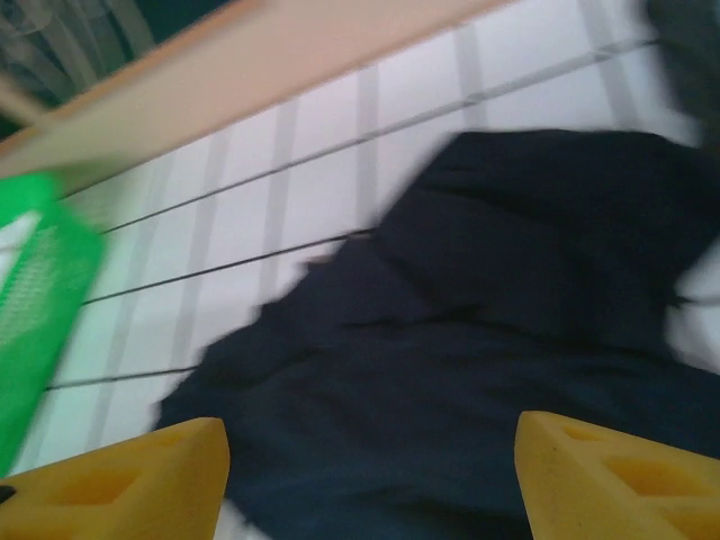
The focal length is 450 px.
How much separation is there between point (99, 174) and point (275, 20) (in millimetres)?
372

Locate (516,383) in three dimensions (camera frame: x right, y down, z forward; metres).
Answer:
(0.083, 0.057, 0.235)

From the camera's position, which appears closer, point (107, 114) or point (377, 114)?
point (377, 114)

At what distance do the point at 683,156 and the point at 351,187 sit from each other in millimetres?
242

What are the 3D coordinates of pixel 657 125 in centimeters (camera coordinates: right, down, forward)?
(19.5, -9.8, 28.7)

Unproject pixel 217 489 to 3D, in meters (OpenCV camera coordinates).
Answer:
(-0.028, 0.043, 0.087)

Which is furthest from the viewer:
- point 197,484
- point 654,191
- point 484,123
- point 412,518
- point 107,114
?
point 107,114

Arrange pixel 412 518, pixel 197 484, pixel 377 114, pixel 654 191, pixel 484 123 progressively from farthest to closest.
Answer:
1. pixel 377 114
2. pixel 484 123
3. pixel 654 191
4. pixel 412 518
5. pixel 197 484

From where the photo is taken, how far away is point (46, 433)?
1.552 ft

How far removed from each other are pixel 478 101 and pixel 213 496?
36.0 centimetres

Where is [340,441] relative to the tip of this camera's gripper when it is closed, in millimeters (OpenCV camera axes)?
(-13, 63, 167)

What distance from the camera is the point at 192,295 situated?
445 millimetres

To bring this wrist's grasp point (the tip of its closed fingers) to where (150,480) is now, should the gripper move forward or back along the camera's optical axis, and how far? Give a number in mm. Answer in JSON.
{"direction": "back", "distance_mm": 29}

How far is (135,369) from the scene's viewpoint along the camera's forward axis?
1.455 ft

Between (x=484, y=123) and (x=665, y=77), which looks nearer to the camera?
(x=665, y=77)

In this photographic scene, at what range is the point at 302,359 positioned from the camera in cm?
33.3

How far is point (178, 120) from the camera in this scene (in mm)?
533

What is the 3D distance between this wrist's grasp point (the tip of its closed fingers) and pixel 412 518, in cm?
16.3

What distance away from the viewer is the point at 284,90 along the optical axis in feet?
1.608

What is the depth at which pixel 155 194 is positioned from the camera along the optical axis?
0.554 m

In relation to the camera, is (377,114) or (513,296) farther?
(377,114)

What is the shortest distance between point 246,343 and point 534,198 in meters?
0.254

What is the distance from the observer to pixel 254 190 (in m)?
0.461

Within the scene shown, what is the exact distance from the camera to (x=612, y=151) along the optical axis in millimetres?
281

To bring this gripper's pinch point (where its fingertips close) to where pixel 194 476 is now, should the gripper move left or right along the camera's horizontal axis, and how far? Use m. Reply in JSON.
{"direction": "left", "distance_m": 0.031}

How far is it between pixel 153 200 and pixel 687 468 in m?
0.587

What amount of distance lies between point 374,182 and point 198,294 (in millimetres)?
207
